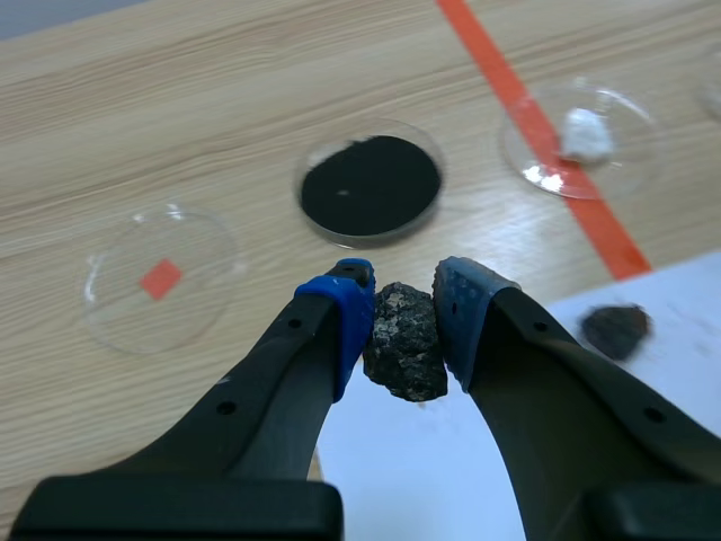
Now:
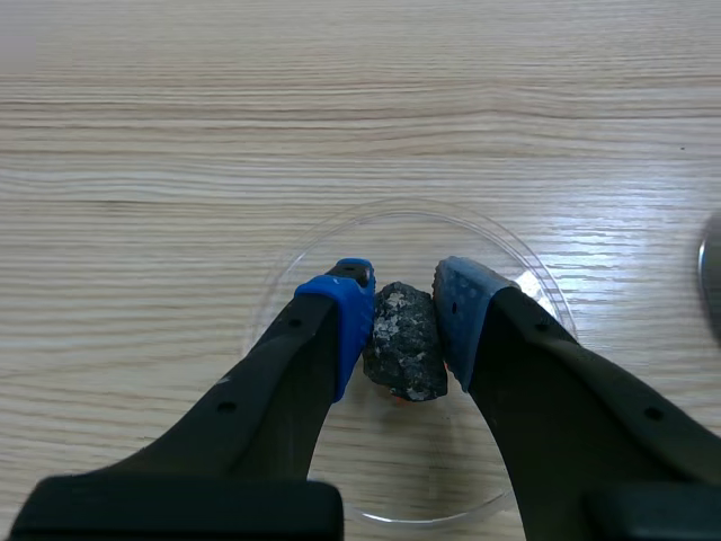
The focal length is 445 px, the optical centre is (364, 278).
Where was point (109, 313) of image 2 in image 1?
[19, 312]
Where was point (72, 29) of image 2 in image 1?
out of view
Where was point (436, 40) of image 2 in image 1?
[179, 126]
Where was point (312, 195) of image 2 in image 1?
[122, 221]
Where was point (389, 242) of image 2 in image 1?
[164, 231]
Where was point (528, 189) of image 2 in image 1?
[231, 185]
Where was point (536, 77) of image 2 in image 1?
[232, 130]
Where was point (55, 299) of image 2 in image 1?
out of view
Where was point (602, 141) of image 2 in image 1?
[266, 151]
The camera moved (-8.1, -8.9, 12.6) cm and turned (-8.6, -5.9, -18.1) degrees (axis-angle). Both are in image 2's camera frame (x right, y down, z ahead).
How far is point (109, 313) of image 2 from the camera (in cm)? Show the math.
Match in image 1: (19, 312)
Lens distortion: small
Corrected for the turn = (19, 312) rotated by (8.6, 5.9, 18.1) degrees = (98, 150)
Shift in y = 150 - 313 = -163 px
Pixels from centre = 150 - 278 = -128 px
Depth = (focal length * move down - pixels from centre * move ahead) / shift = (445 * (-8.9) - (-128) * 12.6) / (-163) = (-3960.5 - (-1612.8)) / (-163) = -2347.7 / (-163) = 14.4 cm
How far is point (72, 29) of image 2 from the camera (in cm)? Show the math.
Match in image 1: out of view, so can't triangulate
Estimated depth: about 19.2 cm
